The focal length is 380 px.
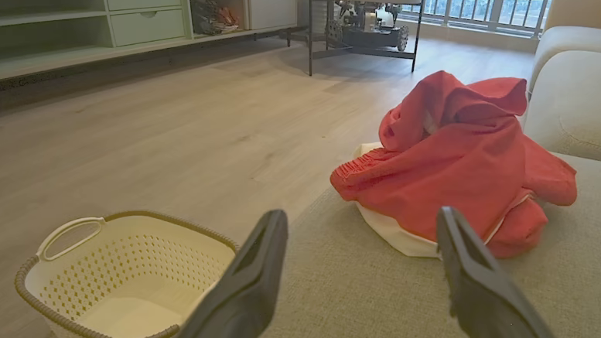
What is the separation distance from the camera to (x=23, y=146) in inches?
53.79

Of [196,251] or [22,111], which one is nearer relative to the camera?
[196,251]

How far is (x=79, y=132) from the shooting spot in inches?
58.04

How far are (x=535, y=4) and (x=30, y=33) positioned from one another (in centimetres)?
377.7

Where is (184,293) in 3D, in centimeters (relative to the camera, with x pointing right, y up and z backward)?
(-22.0, -24.0, -75.5)

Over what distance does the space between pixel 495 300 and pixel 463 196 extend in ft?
0.74

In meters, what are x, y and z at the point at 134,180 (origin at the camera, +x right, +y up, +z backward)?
(-0.471, -0.035, -1.166)

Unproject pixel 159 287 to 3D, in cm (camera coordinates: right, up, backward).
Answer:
(-27.3, -23.4, -77.9)

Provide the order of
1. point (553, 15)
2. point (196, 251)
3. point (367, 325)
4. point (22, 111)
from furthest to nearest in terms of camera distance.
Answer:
point (553, 15), point (22, 111), point (196, 251), point (367, 325)

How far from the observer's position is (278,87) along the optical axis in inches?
79.02

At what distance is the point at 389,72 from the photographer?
239.1cm

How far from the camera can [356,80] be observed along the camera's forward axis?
2.16m

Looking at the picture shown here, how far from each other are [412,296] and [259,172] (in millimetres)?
966

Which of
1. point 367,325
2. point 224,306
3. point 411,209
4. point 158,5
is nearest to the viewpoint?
point 224,306

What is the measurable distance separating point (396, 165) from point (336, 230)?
0.280ft

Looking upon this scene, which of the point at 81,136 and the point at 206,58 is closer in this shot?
the point at 81,136

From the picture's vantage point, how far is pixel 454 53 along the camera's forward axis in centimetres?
301.2

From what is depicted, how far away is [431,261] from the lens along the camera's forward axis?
291 mm

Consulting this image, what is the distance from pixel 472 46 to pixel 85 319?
11.885ft

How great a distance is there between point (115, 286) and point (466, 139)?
74.7 cm

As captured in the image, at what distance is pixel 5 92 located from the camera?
1.86m

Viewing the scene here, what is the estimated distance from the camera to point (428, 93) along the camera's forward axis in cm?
29.6

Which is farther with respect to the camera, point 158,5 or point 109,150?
point 158,5
